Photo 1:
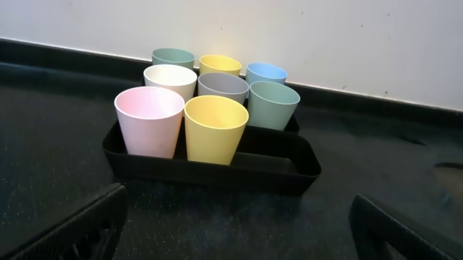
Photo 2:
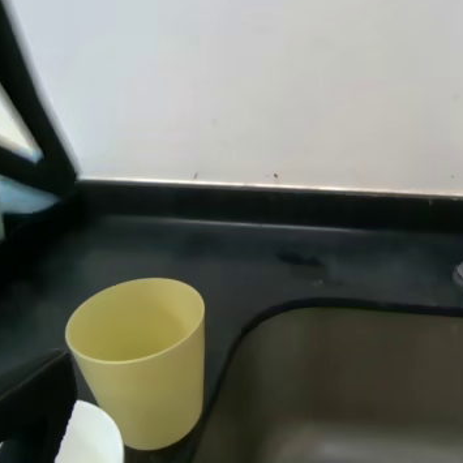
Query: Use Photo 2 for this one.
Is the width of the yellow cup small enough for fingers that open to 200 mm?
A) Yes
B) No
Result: A) Yes
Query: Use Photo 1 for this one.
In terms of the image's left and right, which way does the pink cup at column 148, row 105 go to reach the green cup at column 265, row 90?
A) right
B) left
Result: A) right
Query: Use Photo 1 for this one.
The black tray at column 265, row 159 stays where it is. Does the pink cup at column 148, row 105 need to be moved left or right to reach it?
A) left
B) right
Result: B) right
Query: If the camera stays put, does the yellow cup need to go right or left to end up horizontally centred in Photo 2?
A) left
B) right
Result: B) right
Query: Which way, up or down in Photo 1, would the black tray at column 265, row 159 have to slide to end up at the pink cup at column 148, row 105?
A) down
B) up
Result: B) up
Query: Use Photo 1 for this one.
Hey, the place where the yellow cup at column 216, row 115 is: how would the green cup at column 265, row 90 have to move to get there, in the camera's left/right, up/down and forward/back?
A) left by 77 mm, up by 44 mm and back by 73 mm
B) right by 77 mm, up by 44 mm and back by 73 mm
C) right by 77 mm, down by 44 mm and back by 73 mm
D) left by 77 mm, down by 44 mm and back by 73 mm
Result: D) left by 77 mm, down by 44 mm and back by 73 mm
